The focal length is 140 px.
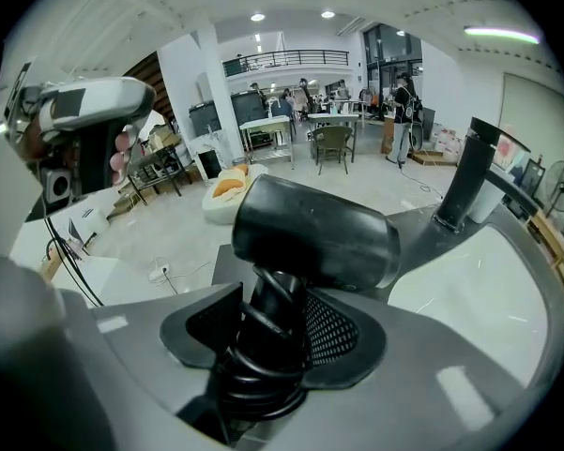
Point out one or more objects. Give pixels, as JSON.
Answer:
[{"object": "white basin", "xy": [487, 308]}, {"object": "black hair dryer", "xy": [315, 231]}, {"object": "black faucet", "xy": [466, 179]}]

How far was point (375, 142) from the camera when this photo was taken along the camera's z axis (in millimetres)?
2325

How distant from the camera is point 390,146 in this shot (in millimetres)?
2186

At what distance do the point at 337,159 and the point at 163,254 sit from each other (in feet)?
9.57

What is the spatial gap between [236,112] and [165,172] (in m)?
1.60

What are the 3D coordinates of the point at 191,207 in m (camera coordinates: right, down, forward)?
(-1.307, -0.249, 1.826)

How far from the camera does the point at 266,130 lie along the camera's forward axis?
6.140 ft

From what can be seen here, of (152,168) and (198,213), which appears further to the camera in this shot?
(152,168)

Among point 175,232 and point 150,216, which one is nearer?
point 175,232

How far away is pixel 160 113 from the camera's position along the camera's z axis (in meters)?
2.62

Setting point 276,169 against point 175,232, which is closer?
point 175,232

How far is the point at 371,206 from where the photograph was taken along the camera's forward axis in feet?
4.55

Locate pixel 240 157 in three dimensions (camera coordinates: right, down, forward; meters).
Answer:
(-0.716, -1.178, 2.252)

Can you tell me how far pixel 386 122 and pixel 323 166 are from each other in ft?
5.58

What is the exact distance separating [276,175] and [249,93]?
151.9 centimetres

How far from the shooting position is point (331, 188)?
5.572 ft

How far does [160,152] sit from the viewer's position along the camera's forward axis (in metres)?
1.73

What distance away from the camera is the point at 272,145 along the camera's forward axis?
8.126ft
